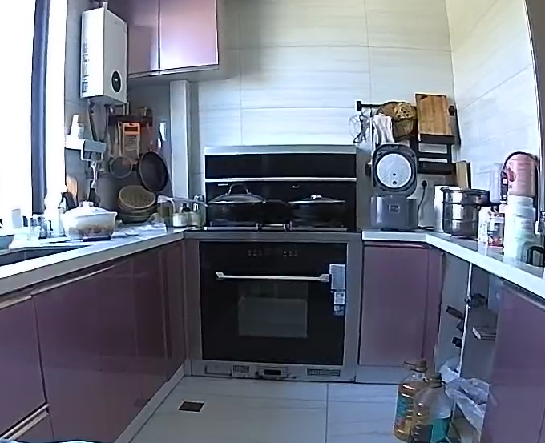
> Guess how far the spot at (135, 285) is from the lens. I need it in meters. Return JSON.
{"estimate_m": 1.90}
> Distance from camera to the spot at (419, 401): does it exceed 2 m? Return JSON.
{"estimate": false}
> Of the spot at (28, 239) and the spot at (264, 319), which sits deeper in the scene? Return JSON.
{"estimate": "spot at (264, 319)"}
